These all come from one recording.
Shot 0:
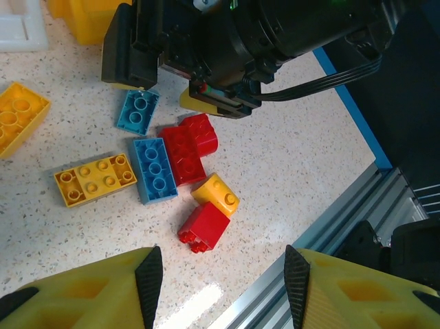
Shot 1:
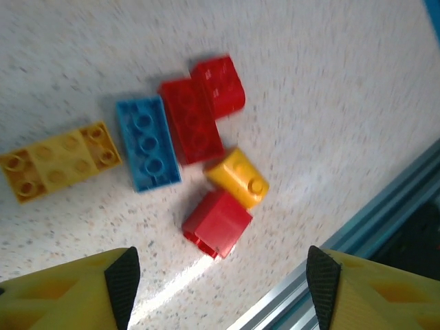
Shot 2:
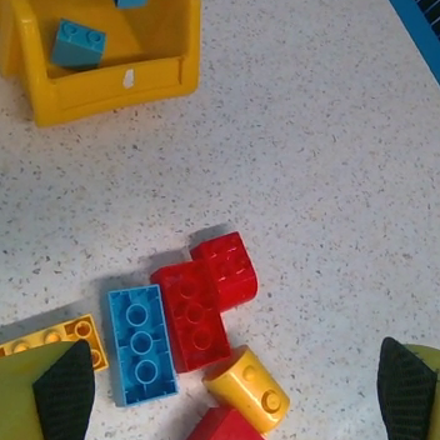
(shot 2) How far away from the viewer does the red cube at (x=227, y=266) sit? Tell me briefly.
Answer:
Looks like 324mm.
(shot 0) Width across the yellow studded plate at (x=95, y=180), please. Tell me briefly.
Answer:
33mm
